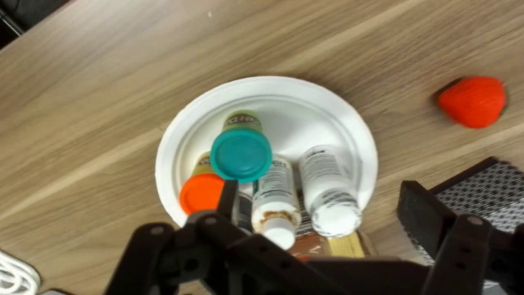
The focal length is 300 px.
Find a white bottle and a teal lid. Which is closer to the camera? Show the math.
White bottle: at (324, 162), depth ~ 27.2 cm
Teal lid: at (240, 157), depth ~ 23.3 cm
Compare the depths: 23.3 < 27.2
Closer to the camera: teal lid
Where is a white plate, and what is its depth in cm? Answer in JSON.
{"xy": [308, 118], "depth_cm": 28.5}
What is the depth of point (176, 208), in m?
0.31
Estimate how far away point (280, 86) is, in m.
0.25
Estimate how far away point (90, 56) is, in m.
0.26
